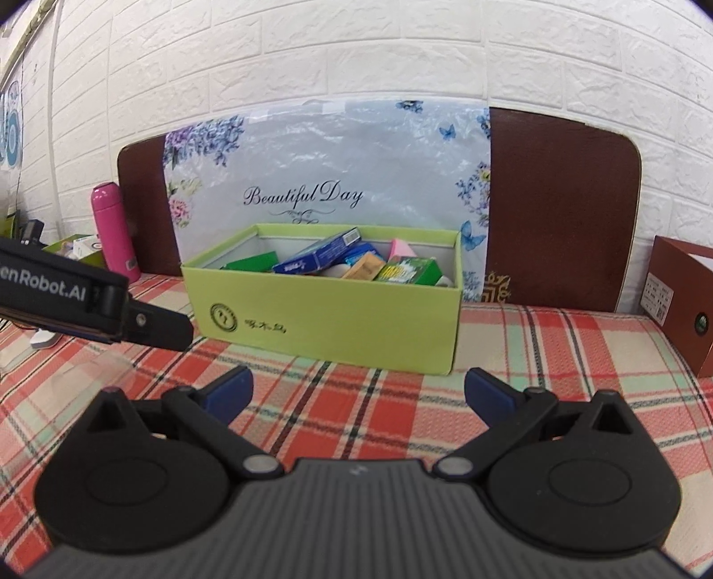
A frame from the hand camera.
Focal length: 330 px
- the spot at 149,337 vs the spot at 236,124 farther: spot at 236,124
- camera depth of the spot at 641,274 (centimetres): 34.2
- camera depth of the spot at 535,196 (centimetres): 34.3
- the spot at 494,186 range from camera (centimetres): 35.3
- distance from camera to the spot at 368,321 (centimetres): 27.6
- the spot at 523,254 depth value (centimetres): 37.4
